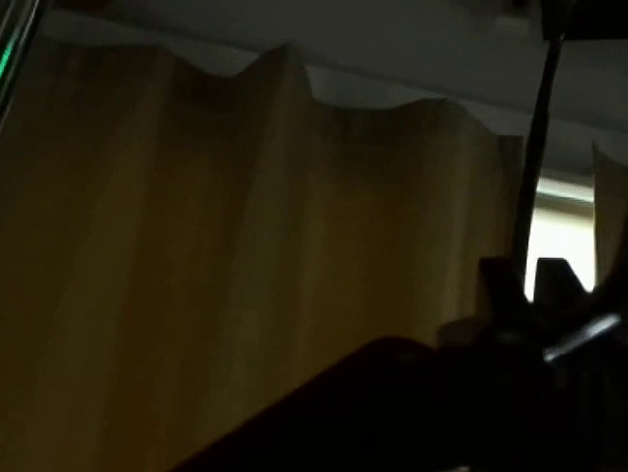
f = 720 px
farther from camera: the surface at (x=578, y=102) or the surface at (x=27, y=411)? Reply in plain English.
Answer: The surface at (x=578, y=102) is further away.
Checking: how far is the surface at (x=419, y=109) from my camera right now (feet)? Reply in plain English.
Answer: Roughly 4.3 feet from the viewpoint.
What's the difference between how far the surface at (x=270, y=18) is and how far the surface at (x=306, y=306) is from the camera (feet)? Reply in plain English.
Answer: The surface at (x=270, y=18) is 1.3 feet farther back.
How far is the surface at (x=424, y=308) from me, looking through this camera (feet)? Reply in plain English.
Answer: It's roughly 3.7 feet from the lens.
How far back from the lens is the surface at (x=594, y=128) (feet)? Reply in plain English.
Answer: Approximately 4.7 feet.
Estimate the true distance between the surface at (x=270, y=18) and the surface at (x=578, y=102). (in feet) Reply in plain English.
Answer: approx 2.2 feet
